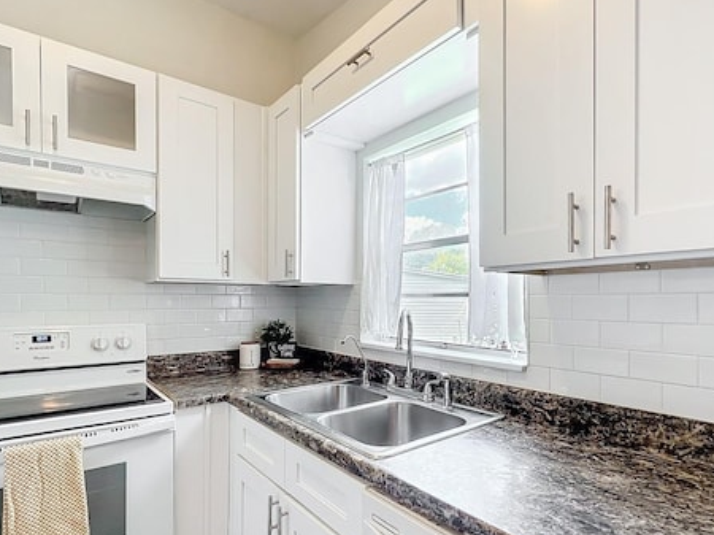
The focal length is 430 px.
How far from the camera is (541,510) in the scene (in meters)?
0.76

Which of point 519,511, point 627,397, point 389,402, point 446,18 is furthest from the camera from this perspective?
point 389,402

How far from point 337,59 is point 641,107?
128 cm

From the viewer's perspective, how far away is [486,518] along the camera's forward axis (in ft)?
2.41

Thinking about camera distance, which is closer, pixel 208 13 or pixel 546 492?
pixel 546 492

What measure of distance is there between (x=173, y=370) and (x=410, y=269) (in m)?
1.37

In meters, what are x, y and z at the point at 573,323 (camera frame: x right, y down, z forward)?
(0.68, 0.18, 1.28)

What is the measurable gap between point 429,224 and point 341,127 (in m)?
0.62

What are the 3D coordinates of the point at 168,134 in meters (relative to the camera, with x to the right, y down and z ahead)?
(-0.86, -0.61, 2.15)

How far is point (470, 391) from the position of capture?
5.11 ft

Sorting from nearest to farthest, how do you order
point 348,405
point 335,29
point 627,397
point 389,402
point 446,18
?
1. point 627,397
2. point 446,18
3. point 389,402
4. point 348,405
5. point 335,29

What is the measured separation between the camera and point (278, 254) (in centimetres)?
229

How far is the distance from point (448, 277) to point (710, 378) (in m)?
1.06

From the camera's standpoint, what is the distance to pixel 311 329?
266cm

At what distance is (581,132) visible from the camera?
0.96 meters

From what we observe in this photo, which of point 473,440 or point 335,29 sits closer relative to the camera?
point 473,440

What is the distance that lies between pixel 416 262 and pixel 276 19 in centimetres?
177

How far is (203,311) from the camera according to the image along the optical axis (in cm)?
250

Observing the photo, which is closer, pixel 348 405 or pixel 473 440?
pixel 473 440

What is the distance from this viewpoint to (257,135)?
243 cm

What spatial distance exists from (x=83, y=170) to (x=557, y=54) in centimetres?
183

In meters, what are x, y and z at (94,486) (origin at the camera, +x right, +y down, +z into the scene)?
(-0.89, 0.75, 1.51)

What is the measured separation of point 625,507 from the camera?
0.76m
